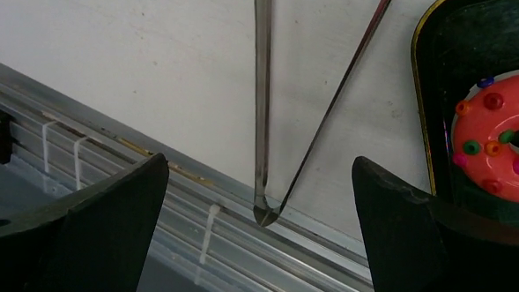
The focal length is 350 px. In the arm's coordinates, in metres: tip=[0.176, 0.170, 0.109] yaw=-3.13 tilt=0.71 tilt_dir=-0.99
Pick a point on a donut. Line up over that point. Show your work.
Donut: at (508, 105)
Going straight down, the gripper lands at: (324, 110)
Gap right in the image ≈ 0.097 m
Gap up in the image ≈ 0.022 m
Image right, in the arm's axes = (cos(yaw), sin(yaw)) = (cos(-3.13), sin(-3.13)) = (-1.000, -0.012)
Image up, in the arm's axes = (-sin(yaw), cos(yaw)) = (0.012, -1.000)
Move = gap right · image right + gap up · image up = 0.097 · (-1.000, -0.012) + 0.022 · (0.012, -1.000) = (-0.097, -0.023) m
New position = tip + move = (0.176, 0.170) + (-0.097, -0.023) = (0.079, 0.147) m
Distance to move = √((-0.097)² + (-0.023)²) = 0.100 m
Lined up before moving (within 0.02 m)? 0.100 ≥ 0.02, so no
